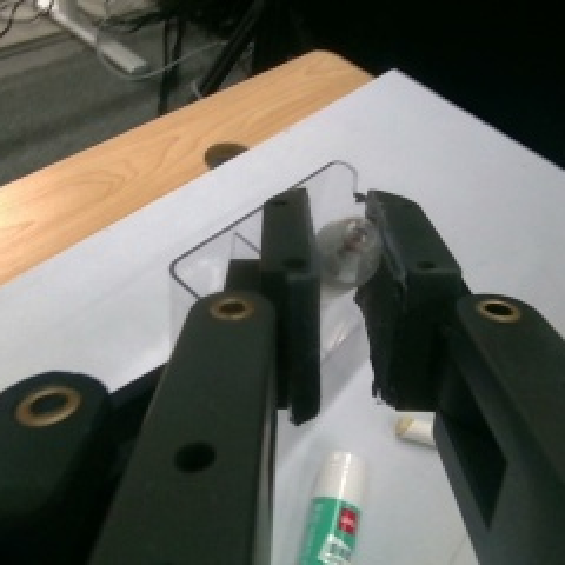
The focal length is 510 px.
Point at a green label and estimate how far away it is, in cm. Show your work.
Location: (333, 516)
Edges: (306, 529), (354, 538)
Size in the image = sqrt((354 - 306)^2 + (538 - 529)^2) = 49 px
Physical size ≈ 2.3 cm
Depth = focal length * physical size / size in the image = 510 * 2.3 / 49 = 23.9 cm
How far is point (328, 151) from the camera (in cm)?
46.8
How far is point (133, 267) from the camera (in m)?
0.342
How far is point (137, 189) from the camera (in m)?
0.418
